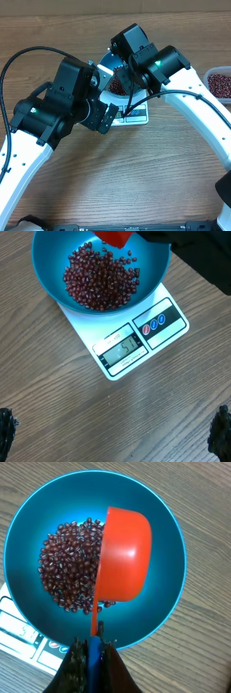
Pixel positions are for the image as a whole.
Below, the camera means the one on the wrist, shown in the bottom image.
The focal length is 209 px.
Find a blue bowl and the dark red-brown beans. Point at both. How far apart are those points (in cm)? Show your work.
Blue bowl: pixel (155, 617), depth ≈ 20.4 cm
Dark red-brown beans: pixel (68, 568), depth ≈ 23.7 cm
Offset across the image ≈ 10.2 cm
Depth offset = 23.7 - 20.4 = 3.3 cm
Total distance = √(offset across the image² + depth offset²) = √(10.2² + 3.3²) = 10.7 cm
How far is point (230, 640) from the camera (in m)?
0.313
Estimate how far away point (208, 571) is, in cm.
31.5
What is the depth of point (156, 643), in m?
0.296
